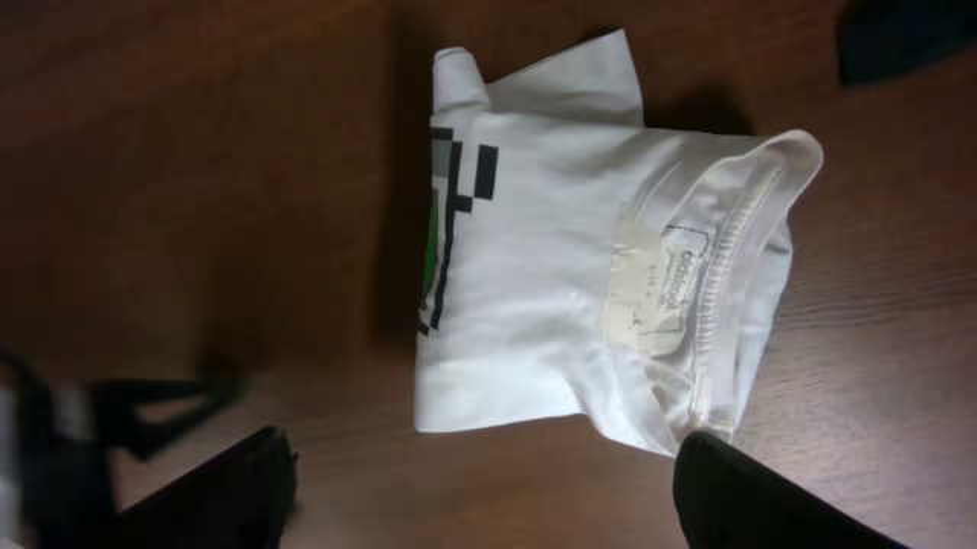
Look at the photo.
L/R of the white cloth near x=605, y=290 w.r.t. gripper = Right
